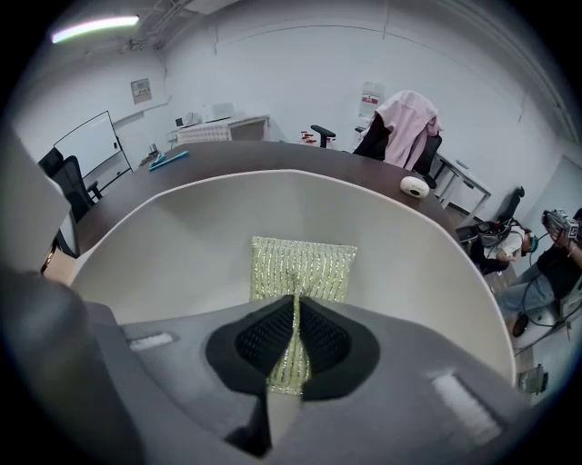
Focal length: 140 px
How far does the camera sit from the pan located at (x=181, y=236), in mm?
104
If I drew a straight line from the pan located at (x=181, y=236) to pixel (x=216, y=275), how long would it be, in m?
0.052
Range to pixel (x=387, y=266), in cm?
9.6
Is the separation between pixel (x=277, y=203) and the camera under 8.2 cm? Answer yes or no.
No.
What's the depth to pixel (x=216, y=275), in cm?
12.7
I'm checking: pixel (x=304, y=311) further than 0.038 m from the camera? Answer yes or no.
Yes.
